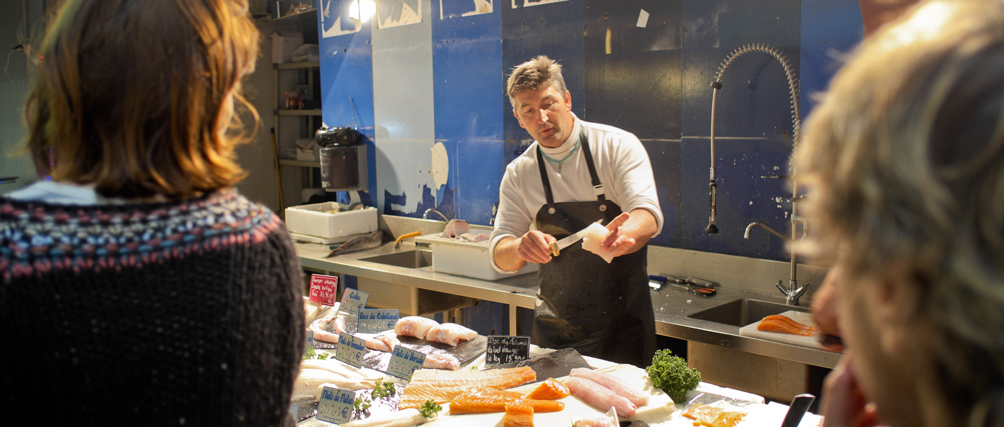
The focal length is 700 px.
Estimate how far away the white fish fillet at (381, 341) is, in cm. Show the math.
Edges: (366, 341), (400, 343)
Actual span ≈ 13.7 cm
Apparent span = sqrt((400 - 366)^2 + (343 - 341)^2) = 34 px
Depth = focal length * actual span / apparent span = 700 * 13.7 / 34 = 282.1 cm
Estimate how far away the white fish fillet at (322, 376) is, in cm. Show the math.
Edges: (293, 390), (374, 380)
Actual span ≈ 27.7 cm
Apparent span = sqrt((374 - 293)^2 + (390 - 380)^2) = 82 px
Depth = focal length * actual span / apparent span = 700 * 27.7 / 82 = 236.5 cm
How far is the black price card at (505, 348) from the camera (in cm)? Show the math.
Edges: (486, 350), (529, 350)
Actual span ≈ 16.4 cm
Apparent span = 529 - 486 = 43 px
Depth = focal length * actual span / apparent span = 700 * 16.4 / 43 = 267.0 cm
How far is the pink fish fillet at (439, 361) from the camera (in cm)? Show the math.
Edges: (424, 361), (460, 364)
Actual span ≈ 13.6 cm
Apparent span = sqrt((460 - 424)^2 + (364 - 361)^2) = 36 px
Depth = focal length * actual span / apparent span = 700 * 13.6 / 36 = 264.4 cm
